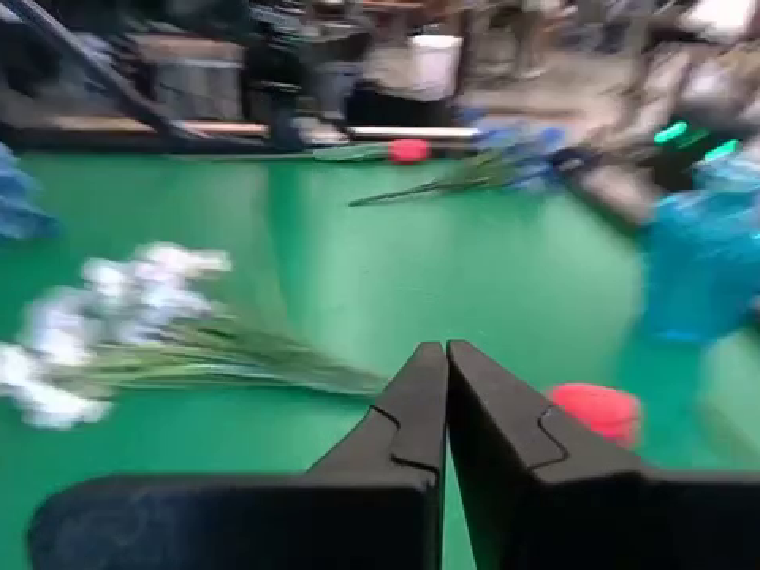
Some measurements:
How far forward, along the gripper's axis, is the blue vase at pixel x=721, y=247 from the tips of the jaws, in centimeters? approx. 22.7 centimeters
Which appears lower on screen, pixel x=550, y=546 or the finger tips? pixel x=550, y=546
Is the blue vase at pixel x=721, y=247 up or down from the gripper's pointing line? down
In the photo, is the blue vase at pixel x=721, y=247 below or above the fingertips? above
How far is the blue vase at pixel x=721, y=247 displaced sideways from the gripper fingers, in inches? 8.3 inches right
